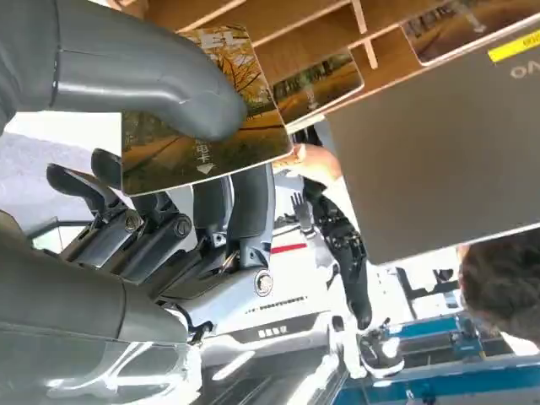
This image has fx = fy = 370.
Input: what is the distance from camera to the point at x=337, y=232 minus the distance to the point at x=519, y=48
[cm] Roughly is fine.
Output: by 177 centimeters
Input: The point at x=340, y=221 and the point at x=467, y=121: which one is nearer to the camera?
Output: The point at x=467, y=121 is closer to the camera.
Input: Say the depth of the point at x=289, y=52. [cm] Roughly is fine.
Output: About 21 centimeters.
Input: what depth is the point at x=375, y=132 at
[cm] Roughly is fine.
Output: Depth: 33 centimeters.
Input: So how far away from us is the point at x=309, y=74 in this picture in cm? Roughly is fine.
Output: I'd say 21 centimeters.
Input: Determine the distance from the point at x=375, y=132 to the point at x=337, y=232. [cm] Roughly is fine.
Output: About 178 centimeters, straight-line.
